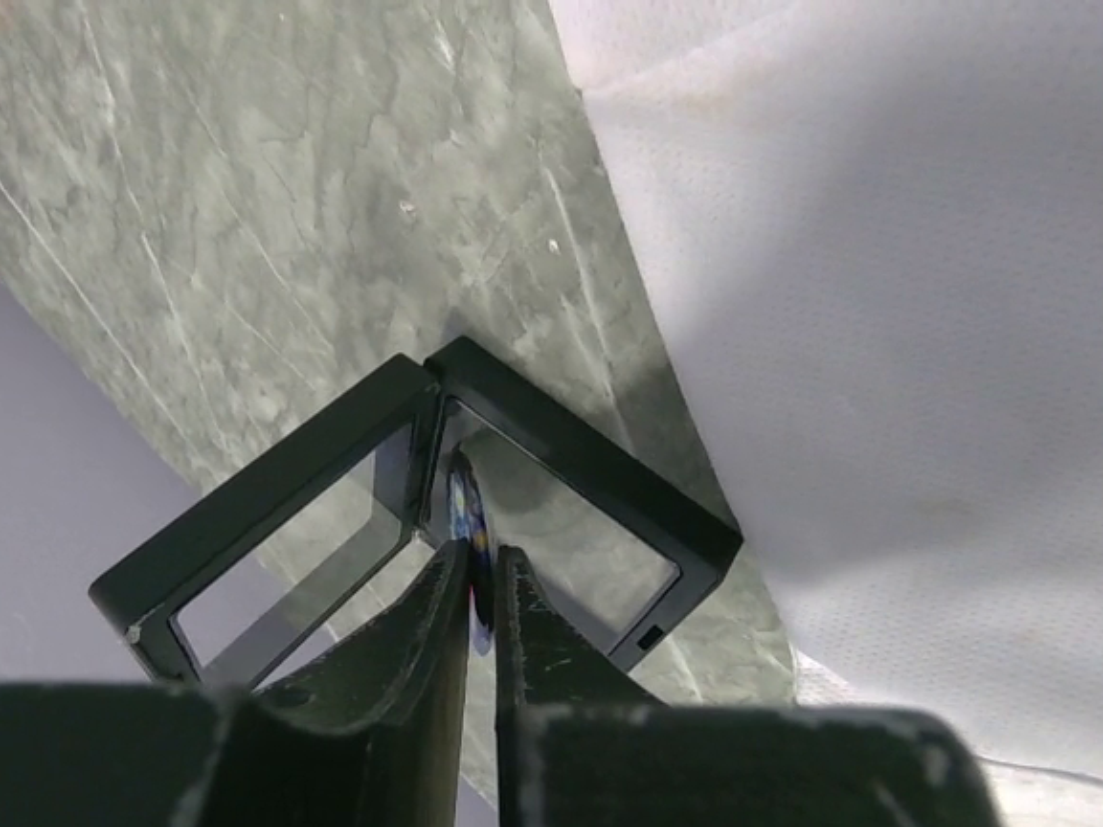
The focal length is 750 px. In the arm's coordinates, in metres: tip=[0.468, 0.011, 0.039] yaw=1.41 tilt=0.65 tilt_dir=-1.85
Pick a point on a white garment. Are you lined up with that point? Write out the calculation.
White garment: pixel (874, 196)
Going straight down, the gripper lands at: (551, 488)
Error right in the image ≈ 0.043 m
Error up in the image ≈ 0.081 m
Image right, in the arm's axes = (cos(yaw), sin(yaw)) = (cos(1.41), sin(1.41)) = (0.160, 0.987)
Image up, in the arm's axes = (-sin(yaw), cos(yaw)) = (-0.987, 0.160)
Move = error right × image right + error up × image up = 0.043 × (0.160, 0.987) + 0.081 × (-0.987, 0.160) = (-0.073, 0.055) m
Goal = tip + move = (0.468, 0.011) + (-0.073, 0.055) = (0.395, 0.066) m
Distance to move = √((-0.073)² + 0.055²) = 0.091 m
Lined up (within 0.02 m)? 0.091 ≥ 0.02, so no
